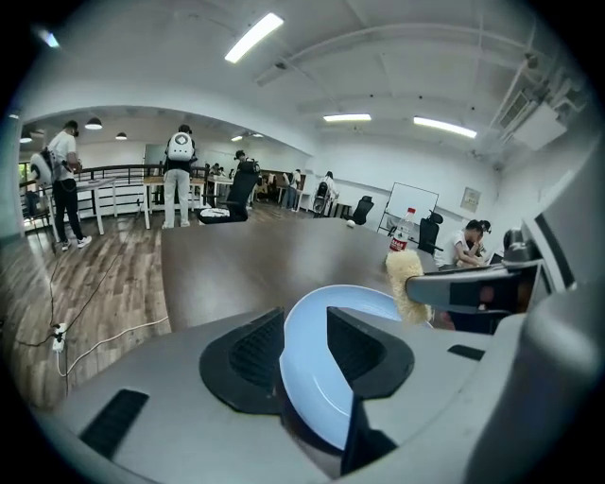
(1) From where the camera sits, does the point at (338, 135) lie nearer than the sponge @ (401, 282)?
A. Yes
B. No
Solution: B. No
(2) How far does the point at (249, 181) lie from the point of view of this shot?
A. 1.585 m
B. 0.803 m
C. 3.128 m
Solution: A. 1.585 m
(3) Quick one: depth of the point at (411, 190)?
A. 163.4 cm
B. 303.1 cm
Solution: B. 303.1 cm
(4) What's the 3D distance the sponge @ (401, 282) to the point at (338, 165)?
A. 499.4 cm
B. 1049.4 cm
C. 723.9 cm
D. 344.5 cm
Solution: A. 499.4 cm
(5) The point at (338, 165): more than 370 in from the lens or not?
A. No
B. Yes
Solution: A. No
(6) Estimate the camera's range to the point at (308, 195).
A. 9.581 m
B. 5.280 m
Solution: B. 5.280 m
